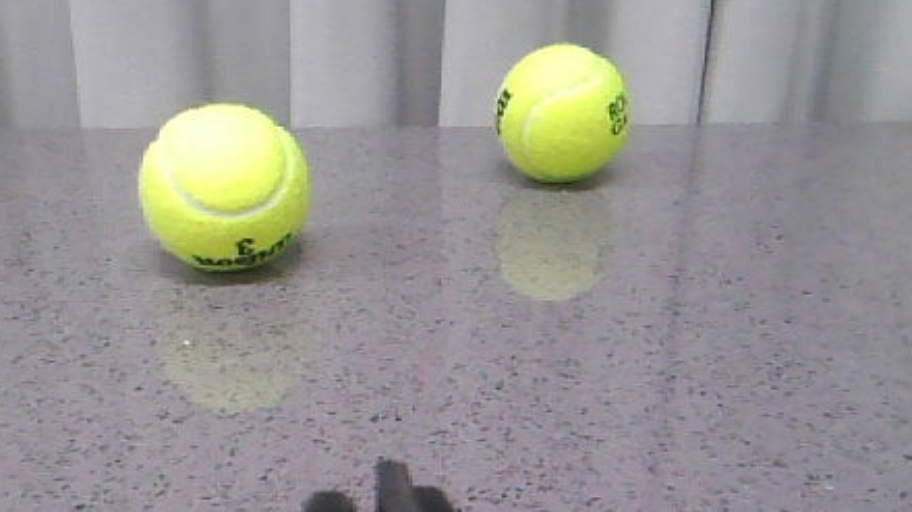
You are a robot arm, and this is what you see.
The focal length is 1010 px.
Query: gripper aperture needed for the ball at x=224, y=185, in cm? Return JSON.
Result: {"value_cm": 7}
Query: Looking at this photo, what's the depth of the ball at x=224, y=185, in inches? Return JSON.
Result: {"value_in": 15}
